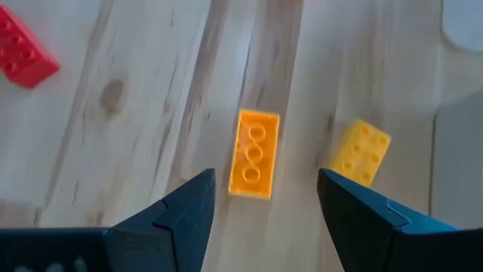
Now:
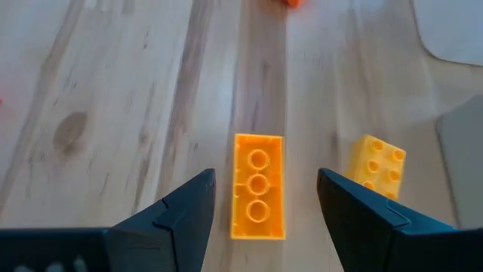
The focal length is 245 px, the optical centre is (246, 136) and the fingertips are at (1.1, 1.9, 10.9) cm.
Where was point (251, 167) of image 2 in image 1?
[251, 139]
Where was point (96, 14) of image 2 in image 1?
out of view
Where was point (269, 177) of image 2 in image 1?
[264, 149]
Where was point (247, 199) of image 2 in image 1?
[244, 164]
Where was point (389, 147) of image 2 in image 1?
[375, 133]
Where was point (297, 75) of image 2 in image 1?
[306, 57]
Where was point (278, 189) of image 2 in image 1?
[271, 159]
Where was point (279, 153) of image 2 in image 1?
[275, 130]
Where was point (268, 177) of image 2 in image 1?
[263, 148]
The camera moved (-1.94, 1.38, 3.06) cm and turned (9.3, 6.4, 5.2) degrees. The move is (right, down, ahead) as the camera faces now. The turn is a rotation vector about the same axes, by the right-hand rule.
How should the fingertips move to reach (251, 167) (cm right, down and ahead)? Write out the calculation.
In image 1: (251, 139)
Lens distortion: small
Corrected for the turn = (251, 139) rotated by (-9.3, -6.4, -5.2) degrees = (226, 180)
Shift in x = 226 - 251 = -25 px
Pixels from centre = 226 - 246 = -20 px
Depth = (focal length * move right - pixels from centre * move ahead) / shift = (245 * (-1.94) - (-20) * 3.06) / (-25) = (-475.3 - (-61.2)) / (-25) = -414.1 / (-25) = 16.6 cm
Right of the camera = (x - centre x) * depth / focal length = (251 - 246) * 16.6 / 245 = 0.3 cm
Down from the camera = (y - centre y) * depth / focal length = (167 - 136) * 16.6 / 245 = 2.1 cm
Offset = (right, down, depth) - fingertips = (0.3, 2.1, 16.6) - (1.1, 1.9, 10.9) = (-0.8, 0.2, 5.7) cm
Between the fingers? no
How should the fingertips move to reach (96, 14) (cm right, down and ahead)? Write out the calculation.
In image 1: out of view, so can't triangulate
Depth by eye ≈ 20.2 cm
Right of the camera ≈ -12.5 cm
Down from the camera ≈ -10.2 cm
Offset = (right, down, depth) - fingertips = (-12.5, -10.2, 20.2) - (1.1, 1.9, 10.9) = (-13.6, -12.1, 9.3) cm
Between the fingers? no
